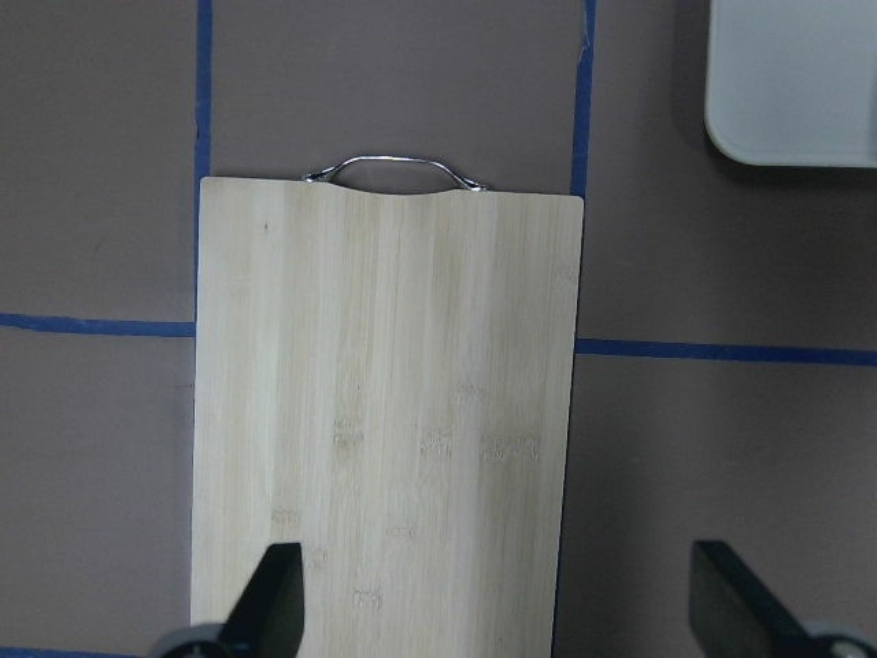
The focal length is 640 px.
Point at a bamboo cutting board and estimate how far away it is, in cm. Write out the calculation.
Pixel: (385, 335)
Opposite edges: (196, 414), (566, 433)
Apparent size = √((566 - 196)² + (433 - 414)²) = 370 px
Physical size ≈ 24.1 cm
Distance from the camera = focal length × physical size / apparent size = 640 × 24.1 / 370 = 41.7 cm
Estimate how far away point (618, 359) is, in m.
0.413
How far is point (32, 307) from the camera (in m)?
0.422
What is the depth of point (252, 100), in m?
0.405
